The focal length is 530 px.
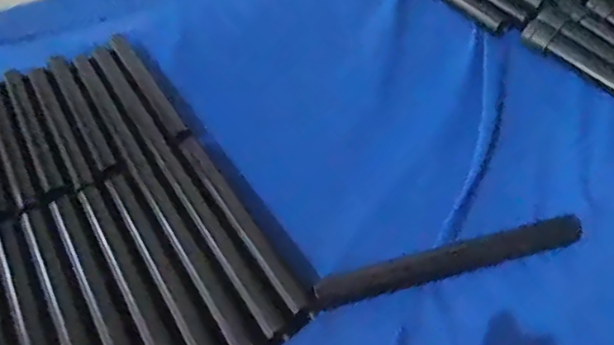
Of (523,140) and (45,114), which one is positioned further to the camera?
(45,114)

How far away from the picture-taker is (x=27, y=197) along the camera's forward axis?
0.495 metres

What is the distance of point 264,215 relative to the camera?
47.5 centimetres

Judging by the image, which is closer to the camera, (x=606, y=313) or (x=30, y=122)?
(x=606, y=313)

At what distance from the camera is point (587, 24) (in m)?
0.639

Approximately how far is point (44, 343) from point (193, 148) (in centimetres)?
21.5

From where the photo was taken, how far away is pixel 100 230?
464mm

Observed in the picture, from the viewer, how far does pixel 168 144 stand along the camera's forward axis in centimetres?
52.8

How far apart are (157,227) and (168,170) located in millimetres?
68

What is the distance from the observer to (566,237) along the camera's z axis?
439 mm

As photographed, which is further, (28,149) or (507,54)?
(507,54)

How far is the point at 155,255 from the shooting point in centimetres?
44.0

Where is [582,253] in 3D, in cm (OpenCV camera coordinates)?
(22.9, 6.8, 43.2)

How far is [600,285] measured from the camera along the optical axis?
412 millimetres

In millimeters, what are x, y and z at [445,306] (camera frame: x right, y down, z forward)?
(108, 104, 403)

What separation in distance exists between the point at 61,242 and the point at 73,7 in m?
0.446

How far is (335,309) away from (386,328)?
0.042 meters

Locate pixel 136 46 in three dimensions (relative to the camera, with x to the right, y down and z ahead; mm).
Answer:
(-227, -168, 708)

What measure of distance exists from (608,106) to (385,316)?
1.133 feet

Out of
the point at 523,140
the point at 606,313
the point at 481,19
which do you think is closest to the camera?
the point at 606,313

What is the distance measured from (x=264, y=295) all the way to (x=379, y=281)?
9.1cm

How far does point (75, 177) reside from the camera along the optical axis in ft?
1.669

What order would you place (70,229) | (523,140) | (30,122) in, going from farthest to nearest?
(30,122) → (523,140) → (70,229)
